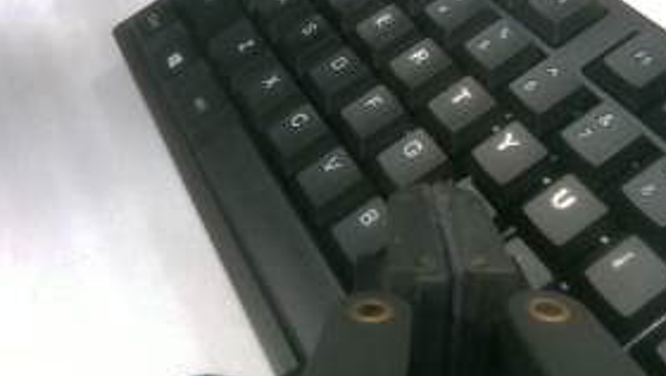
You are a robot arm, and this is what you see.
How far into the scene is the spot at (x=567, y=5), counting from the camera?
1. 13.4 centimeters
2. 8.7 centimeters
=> 1
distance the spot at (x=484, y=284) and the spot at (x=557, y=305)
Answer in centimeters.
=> 1.0 centimeters.
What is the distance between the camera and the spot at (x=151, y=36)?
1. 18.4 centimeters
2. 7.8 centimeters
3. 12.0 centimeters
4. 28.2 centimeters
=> 1
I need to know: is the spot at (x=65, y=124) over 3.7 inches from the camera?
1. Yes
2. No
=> 1
